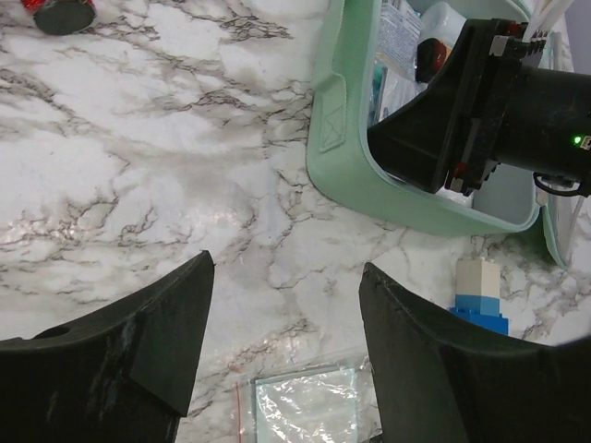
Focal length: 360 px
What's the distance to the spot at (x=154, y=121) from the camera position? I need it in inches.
10.6 in from the camera.

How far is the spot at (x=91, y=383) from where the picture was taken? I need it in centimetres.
I'd say 6.8 cm.

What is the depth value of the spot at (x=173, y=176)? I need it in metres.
I'd estimate 0.270 m.

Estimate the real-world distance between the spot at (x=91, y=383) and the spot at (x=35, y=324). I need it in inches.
Estimated: 7.8 in.

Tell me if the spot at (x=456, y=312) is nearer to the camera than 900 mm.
Yes.

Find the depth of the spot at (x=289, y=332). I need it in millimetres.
I'd say 302 mm.

